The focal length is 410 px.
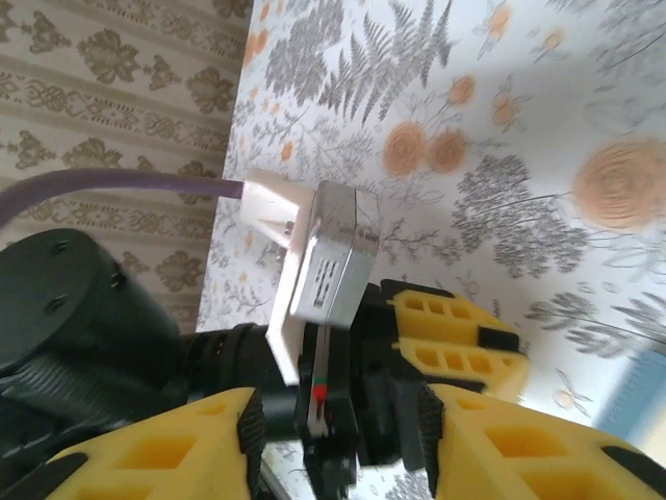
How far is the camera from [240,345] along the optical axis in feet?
0.625

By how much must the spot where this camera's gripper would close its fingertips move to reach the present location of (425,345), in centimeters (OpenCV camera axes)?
(3.7, 0.5, 8.0)

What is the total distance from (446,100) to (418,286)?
136mm

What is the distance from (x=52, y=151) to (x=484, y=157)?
532 mm

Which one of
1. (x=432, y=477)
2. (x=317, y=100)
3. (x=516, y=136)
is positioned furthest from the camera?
(x=317, y=100)

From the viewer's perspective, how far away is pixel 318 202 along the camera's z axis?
14.2cm

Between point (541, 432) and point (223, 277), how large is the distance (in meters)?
0.514

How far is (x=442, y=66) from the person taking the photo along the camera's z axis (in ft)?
0.903

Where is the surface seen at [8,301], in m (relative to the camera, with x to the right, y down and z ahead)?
(-0.106, 0.017, 0.130)

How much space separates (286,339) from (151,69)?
549 millimetres

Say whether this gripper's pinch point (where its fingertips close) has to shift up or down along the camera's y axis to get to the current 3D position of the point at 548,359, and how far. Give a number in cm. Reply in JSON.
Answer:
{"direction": "down", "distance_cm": 2.0}

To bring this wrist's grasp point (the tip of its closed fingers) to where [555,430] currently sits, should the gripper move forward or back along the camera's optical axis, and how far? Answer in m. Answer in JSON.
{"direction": "back", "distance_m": 0.026}

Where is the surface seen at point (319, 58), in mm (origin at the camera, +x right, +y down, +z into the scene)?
(-16, -190, 403)

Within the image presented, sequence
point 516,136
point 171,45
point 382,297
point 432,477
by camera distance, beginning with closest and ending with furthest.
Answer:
point 432,477, point 382,297, point 516,136, point 171,45

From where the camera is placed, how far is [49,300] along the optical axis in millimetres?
128

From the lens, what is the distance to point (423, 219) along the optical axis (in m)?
0.277

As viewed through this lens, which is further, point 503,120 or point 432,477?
point 503,120

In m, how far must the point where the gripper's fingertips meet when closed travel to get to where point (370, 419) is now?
0.089

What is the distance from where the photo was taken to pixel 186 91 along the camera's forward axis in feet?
1.948

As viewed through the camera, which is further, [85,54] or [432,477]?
[85,54]

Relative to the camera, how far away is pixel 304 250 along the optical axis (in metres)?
0.134

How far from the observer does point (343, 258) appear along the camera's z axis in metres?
0.132

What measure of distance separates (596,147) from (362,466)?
0.187 metres

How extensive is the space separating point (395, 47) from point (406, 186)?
115mm

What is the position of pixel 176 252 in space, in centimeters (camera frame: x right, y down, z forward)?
(-24.9, 0.5, 63.2)

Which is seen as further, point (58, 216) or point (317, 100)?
point (58, 216)

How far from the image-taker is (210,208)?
649 millimetres
